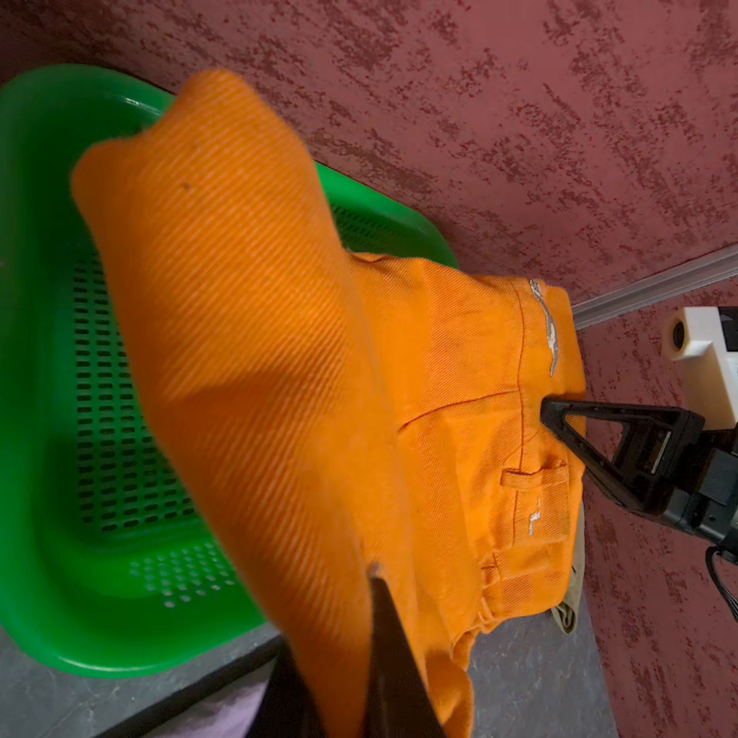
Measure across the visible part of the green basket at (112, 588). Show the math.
Physical size ≈ 24.1 cm
Edges: (29, 73), (133, 676)
Size in pixels = √((133 − 29)² + (676 − 73)²) = 612 px
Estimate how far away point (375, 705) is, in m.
0.063
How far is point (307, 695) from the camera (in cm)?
6.3
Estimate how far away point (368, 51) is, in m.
0.239
